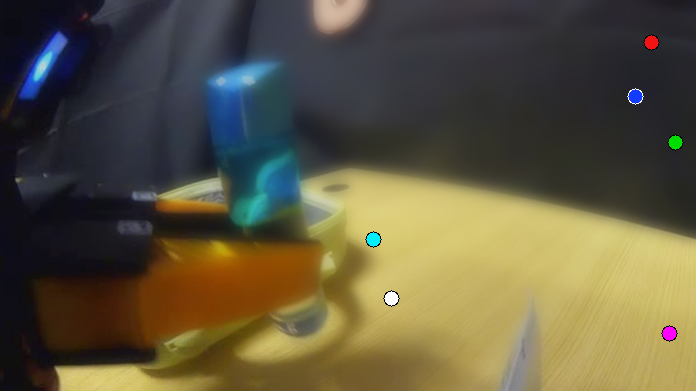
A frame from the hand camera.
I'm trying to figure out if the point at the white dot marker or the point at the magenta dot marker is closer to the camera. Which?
The point at the magenta dot marker.
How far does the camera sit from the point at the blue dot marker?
39.1 cm.
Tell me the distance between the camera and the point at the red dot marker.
35.0 cm.
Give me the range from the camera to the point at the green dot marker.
36.5 cm.
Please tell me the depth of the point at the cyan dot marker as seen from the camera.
48.3 cm.
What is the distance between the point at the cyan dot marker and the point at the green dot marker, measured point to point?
43.0 cm.
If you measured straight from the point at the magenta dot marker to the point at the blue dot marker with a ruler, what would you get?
36.6 cm.
